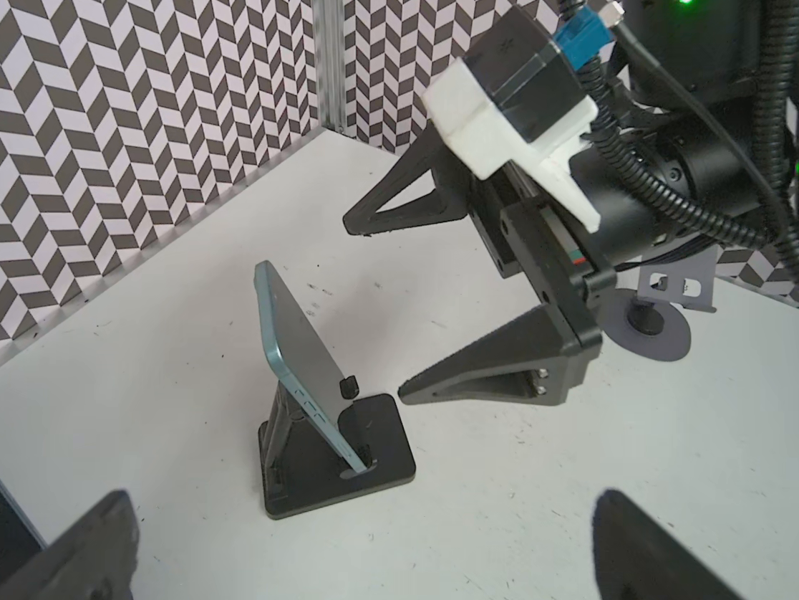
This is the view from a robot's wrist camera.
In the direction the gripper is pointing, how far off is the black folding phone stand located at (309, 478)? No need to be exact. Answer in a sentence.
The gripper's remaining advance to be level with the black folding phone stand located at (309, 478) is 183 millimeters.
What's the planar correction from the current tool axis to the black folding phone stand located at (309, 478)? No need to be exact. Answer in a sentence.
Aligning the claw with the black folding phone stand located at (309, 478) in the gripper's frame takes 30 millimeters left and 221 millimeters down.
